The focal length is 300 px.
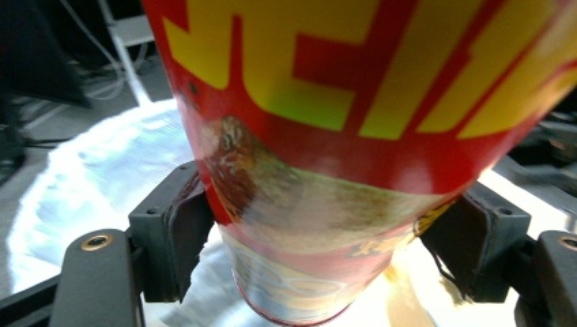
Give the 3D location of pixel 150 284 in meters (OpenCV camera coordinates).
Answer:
(-0.034, 0.029, 0.072)

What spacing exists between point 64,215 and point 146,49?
2.290m

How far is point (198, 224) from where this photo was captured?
0.276 feet

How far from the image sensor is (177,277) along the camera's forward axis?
0.073 meters

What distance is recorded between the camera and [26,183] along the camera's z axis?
55.96 inches

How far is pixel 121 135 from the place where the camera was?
0.944 ft

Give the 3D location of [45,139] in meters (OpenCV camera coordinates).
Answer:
(-1.343, -0.133, 1.617)

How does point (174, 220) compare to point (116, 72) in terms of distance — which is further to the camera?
point (116, 72)

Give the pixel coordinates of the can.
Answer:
[320,169]

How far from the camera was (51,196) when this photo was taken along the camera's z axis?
23.7 centimetres

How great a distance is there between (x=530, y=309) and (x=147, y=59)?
8.355 ft

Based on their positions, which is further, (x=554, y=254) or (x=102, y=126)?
(x=102, y=126)

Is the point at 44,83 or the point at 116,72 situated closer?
the point at 44,83

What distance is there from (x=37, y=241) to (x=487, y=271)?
27.0 cm

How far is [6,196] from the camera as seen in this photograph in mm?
1361

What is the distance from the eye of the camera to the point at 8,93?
175.8cm

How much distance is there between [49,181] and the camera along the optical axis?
0.795ft

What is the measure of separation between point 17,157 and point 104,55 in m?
0.836
